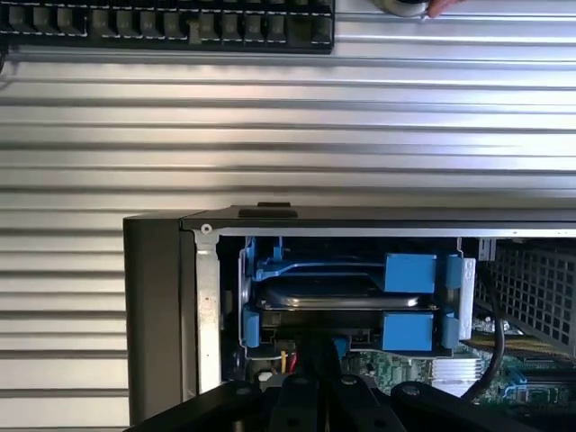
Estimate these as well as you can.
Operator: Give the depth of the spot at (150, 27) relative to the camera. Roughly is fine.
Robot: 29 centimeters
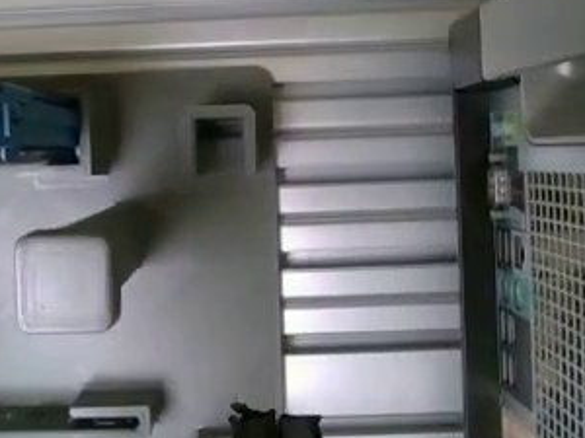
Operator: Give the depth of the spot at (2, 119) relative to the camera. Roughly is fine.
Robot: 21 centimeters
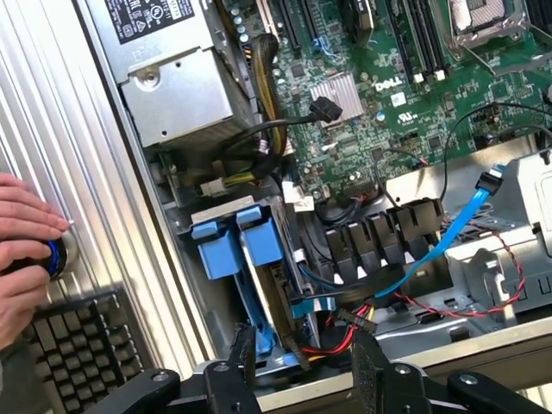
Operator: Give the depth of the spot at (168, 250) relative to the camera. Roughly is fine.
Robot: 22 centimeters
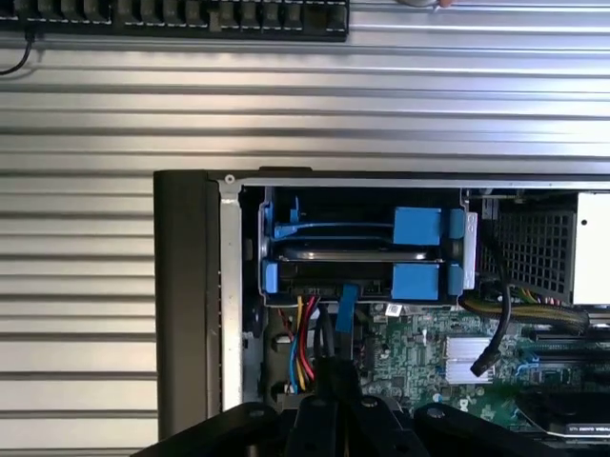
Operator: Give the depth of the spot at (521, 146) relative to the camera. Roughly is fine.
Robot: 37 centimeters
